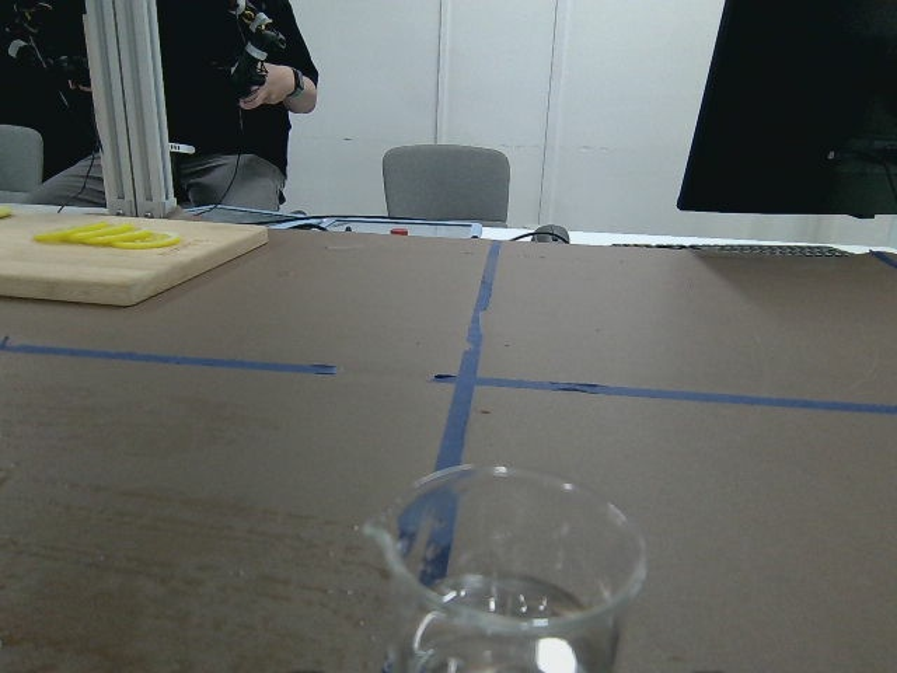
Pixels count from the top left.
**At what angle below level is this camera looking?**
About 20 degrees.

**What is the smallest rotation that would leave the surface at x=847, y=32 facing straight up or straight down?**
About 87 degrees.

